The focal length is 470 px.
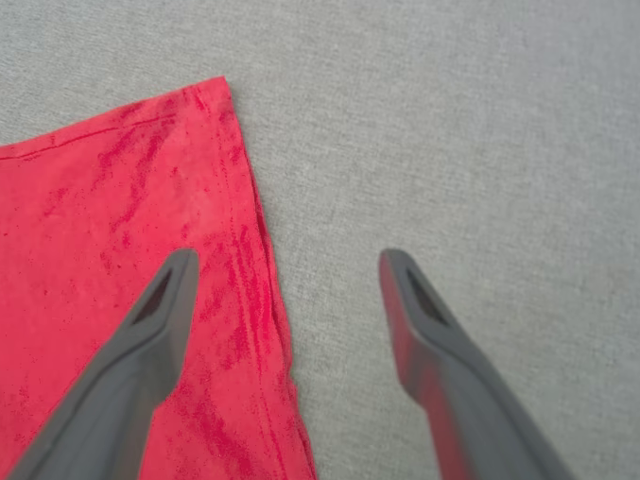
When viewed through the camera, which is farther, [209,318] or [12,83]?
[12,83]

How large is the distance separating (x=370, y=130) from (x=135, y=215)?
0.449 feet

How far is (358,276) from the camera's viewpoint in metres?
0.233

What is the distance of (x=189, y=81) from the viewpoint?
273 millimetres

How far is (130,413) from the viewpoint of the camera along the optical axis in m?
0.066

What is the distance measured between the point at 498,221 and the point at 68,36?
29.0 cm

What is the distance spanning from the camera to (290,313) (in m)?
0.227

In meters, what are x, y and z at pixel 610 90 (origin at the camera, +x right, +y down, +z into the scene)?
(0.167, -0.087, 0.274)

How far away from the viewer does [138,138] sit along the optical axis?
0.257 m

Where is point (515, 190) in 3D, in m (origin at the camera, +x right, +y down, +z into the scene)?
(0.102, -0.026, 0.250)

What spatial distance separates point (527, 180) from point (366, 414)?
0.483 ft

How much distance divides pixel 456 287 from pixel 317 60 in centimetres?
15.6

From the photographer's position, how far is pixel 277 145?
0.842ft

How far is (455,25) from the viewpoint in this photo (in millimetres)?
291

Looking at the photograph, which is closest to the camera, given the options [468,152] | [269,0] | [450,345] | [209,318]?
[450,345]

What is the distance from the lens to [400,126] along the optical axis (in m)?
0.262

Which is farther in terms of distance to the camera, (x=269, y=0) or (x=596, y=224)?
(x=269, y=0)

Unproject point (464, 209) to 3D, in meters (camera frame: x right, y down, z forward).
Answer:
(0.074, -0.016, 0.245)

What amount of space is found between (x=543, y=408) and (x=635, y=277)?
0.082 m

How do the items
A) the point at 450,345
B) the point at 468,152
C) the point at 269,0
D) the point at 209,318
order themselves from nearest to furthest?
1. the point at 450,345
2. the point at 209,318
3. the point at 468,152
4. the point at 269,0

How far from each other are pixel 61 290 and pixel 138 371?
0.187 m

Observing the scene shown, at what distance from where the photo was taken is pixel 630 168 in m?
0.256

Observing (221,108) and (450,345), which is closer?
(450,345)
